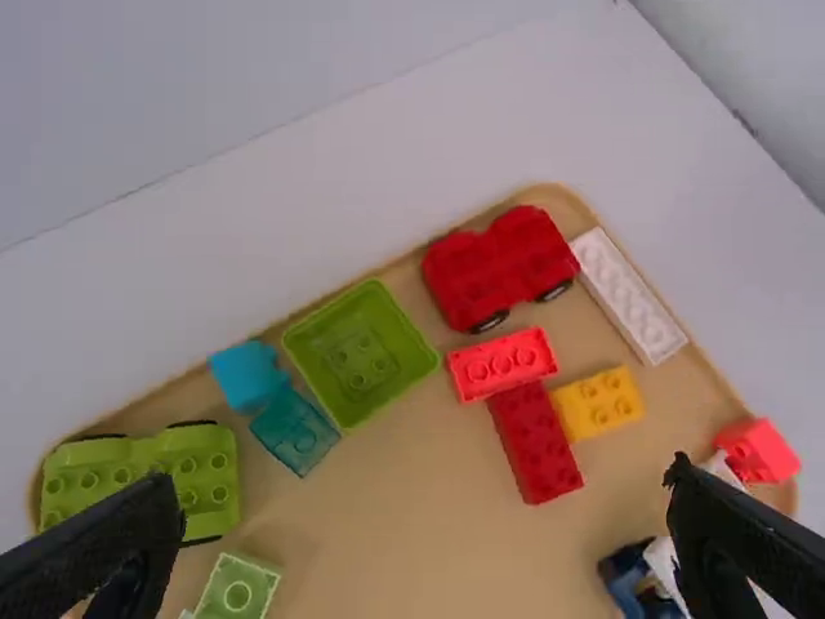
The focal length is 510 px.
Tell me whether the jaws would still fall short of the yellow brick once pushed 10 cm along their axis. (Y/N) Y
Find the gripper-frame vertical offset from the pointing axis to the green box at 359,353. down: 7.8 cm
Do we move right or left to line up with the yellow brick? right
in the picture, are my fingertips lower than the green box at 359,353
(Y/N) Y
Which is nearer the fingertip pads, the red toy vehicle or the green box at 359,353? the green box
